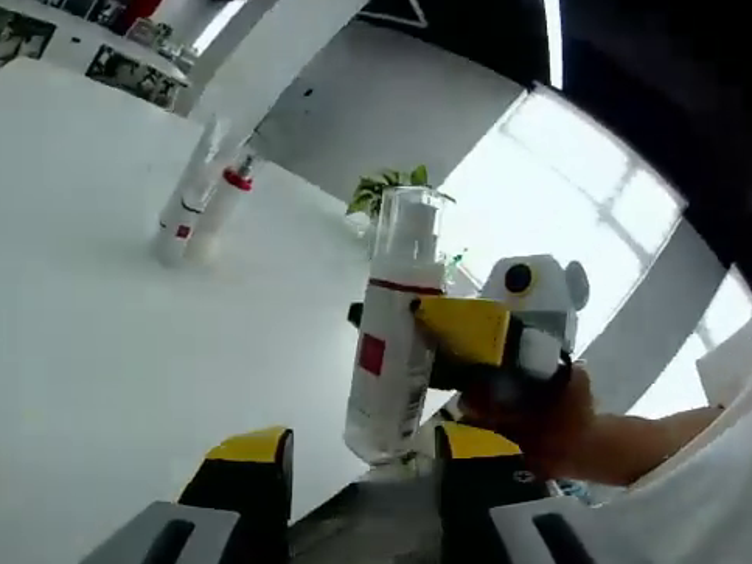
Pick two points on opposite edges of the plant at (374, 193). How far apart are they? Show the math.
Real size ≈ 36.1 cm
Edges: (346, 209), (425, 165)
Apparent size = sqrt((425 - 346)^2 + (209 - 165)^2) = 90 px
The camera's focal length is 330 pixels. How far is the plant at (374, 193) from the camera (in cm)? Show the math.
Depth = focal length * real size / apparent size = 330 * 36.1 / 90 = 132.4 cm
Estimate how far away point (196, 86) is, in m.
2.149
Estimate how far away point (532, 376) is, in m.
0.143
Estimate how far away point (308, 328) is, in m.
0.484
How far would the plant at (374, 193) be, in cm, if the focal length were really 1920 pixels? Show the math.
Depth = focal length * real size / apparent size = 1920 * 36.1 / 90 = 770.1 cm
